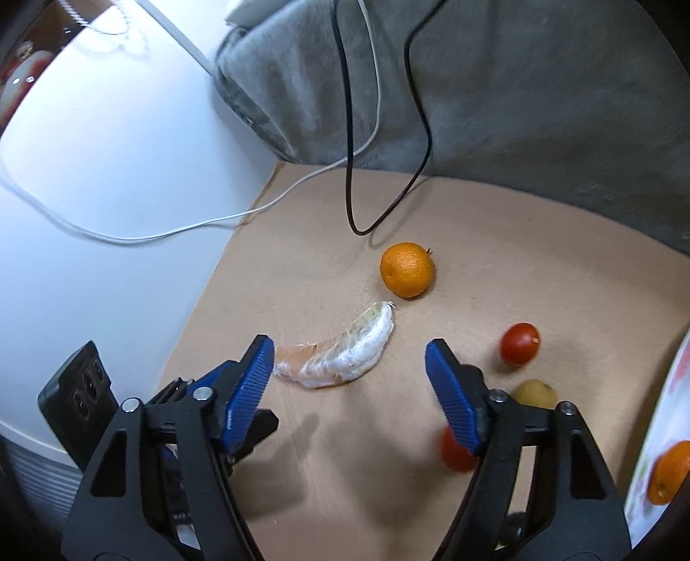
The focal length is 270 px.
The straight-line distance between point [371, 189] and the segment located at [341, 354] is 16.3 centimetres.
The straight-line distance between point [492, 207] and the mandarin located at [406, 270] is 9.0 centimetres.
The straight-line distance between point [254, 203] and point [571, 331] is 37.3 centimetres.
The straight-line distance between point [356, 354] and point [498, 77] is 19.0 centimetres.
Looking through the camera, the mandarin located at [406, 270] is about 16.4 centimetres away.
